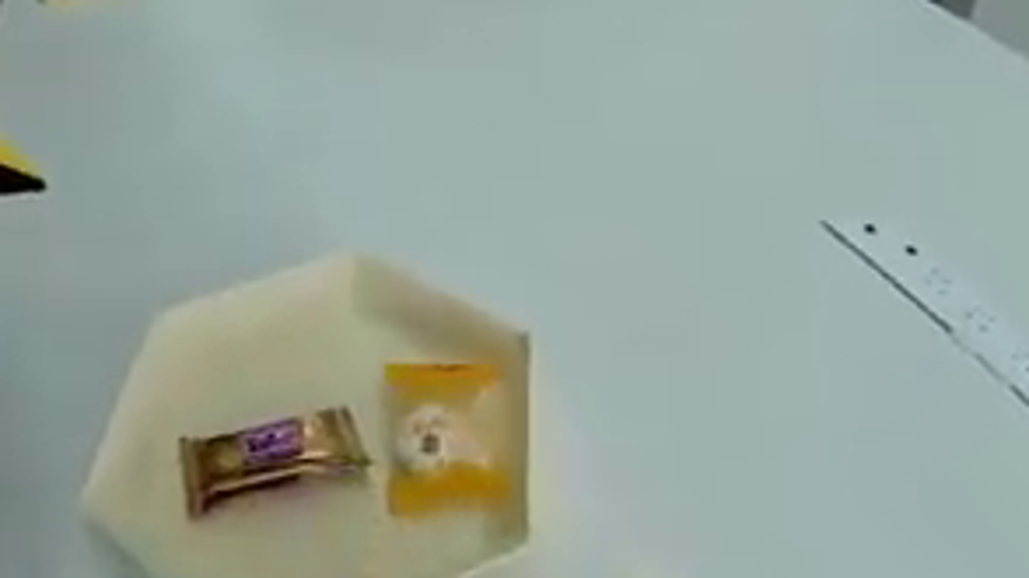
Seen from the reverse side of a transparent slide of this photo, which side of the yellow packet near x=449, y=429 is the power strip on: left or right?
Left.
For someone being photographed and looking back at this camera, is the power strip on their left or right?
Left.
Sweeping your gaze down the frame from its upper edge, which would you notice first, the yellow packet near x=449, y=429 or the power strip?
The power strip.
If a point cloud filter discards everything nearer than a cutoff distance, which of the power strip or the yellow packet near x=449, y=429 could survive while the other is cut?
The power strip.
Turn the image a quarter turn counterclockwise. Which of the power strip or the yellow packet near x=449, y=429 would then be further right?
The yellow packet.
